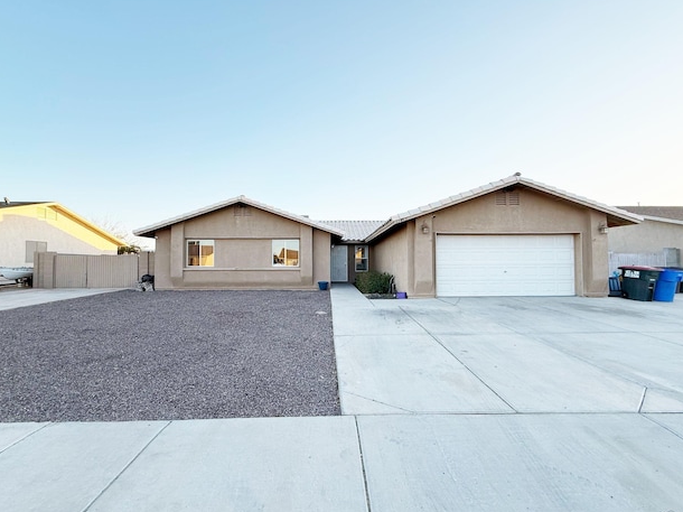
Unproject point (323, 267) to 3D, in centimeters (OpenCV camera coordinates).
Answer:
(-89, 53, 1407)

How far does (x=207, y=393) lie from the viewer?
3.42 meters

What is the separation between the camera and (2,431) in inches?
104

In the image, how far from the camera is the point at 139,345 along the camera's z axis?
5.29 metres

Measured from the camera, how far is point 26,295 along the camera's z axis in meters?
12.5

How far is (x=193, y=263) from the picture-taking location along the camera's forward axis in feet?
45.6

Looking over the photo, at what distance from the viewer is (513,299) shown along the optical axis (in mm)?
10297

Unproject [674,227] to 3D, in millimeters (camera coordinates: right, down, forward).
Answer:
(18236, -1530, 16712)

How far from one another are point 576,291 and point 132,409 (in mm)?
13449

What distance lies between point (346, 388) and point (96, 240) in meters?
26.7

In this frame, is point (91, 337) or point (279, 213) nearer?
point (91, 337)

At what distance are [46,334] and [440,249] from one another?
11131mm

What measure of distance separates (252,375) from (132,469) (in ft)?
6.04

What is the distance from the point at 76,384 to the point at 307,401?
2904 mm

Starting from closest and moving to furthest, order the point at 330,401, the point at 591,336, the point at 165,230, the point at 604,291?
the point at 330,401 → the point at 591,336 → the point at 604,291 → the point at 165,230

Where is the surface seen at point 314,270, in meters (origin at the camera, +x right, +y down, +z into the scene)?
(-1.31, 0.69, 14.04)

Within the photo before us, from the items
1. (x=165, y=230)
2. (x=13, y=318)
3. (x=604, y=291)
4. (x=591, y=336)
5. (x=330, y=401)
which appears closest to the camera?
(x=330, y=401)

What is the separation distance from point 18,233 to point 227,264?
14080 mm

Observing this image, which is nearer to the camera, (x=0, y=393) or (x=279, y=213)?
(x=0, y=393)

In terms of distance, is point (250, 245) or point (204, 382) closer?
point (204, 382)

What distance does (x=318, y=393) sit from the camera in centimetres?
345

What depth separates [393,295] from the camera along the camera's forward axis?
11.7 m

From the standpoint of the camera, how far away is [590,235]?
11.0 metres
